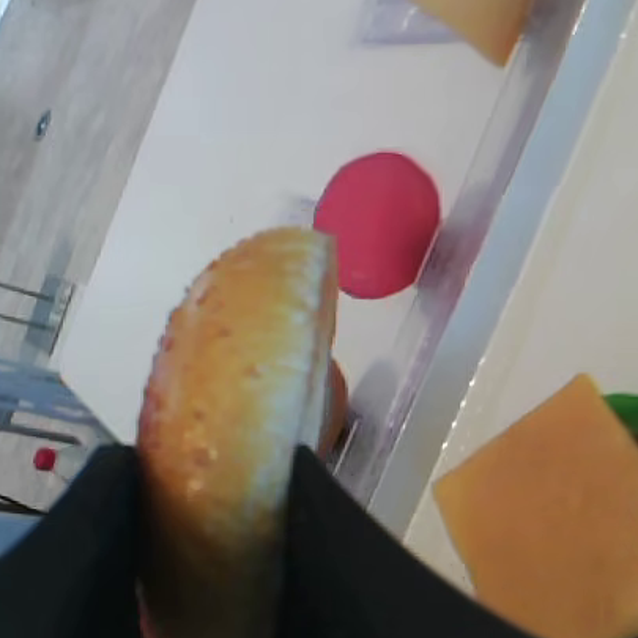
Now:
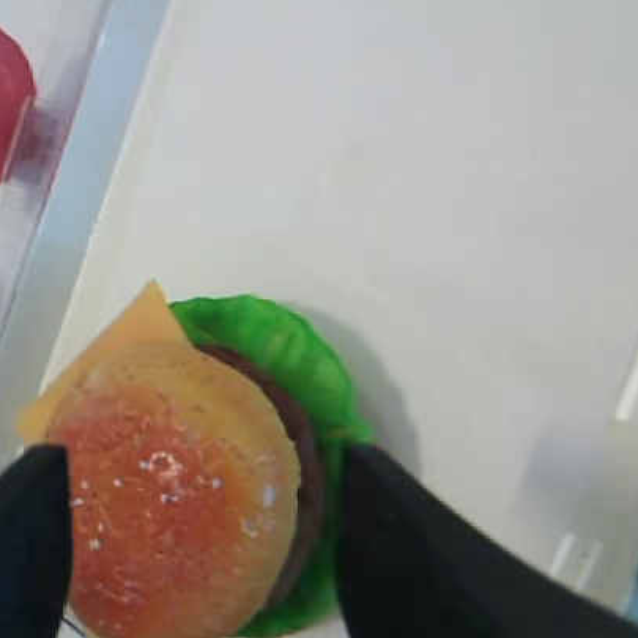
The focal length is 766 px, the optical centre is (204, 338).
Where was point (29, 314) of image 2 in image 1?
[429, 400]
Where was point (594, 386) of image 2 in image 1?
out of view
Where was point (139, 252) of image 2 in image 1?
[540, 352]
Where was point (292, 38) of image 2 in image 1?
out of view
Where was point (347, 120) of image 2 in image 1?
out of view
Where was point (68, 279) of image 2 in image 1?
[465, 373]
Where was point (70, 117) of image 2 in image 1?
[481, 234]
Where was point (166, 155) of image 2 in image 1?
[572, 266]
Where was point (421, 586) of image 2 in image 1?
on the gripper
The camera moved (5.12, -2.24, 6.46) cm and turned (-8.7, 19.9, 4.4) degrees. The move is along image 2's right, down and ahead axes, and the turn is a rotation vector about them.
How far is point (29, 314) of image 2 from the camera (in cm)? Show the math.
Match in image 1: (429, 400)
Lens distortion: small
Corrected for the turn = (429, 400) rotated by (8.7, -19.9, -4.4) degrees = (156, 276)
Shift in x = 156 - 29 = 127 px
Pixels from centre = 156 - 204 = -48 px
Depth = (focal length · move right - pixels from centre · move ahead) / shift = (766 · 5.12 - (-48) · 6.46) / 127 = (3921.92 - (-310.08)) / 127 = 4232 / 127 = 33.3 cm
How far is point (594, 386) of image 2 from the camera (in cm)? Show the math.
Match in image 1: out of view, so can't triangulate
Depth ≈ 22.8 cm
